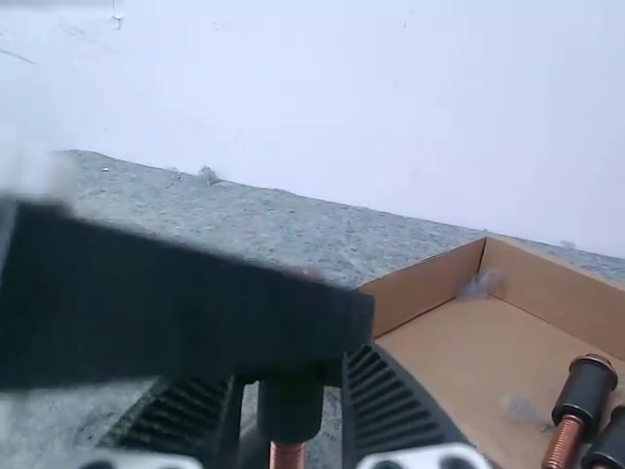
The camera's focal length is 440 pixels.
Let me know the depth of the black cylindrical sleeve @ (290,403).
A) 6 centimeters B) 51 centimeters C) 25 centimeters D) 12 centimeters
D
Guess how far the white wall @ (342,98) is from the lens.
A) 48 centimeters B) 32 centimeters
A
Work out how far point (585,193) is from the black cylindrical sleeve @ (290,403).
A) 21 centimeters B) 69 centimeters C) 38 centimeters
C
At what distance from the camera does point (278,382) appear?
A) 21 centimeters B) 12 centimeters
B
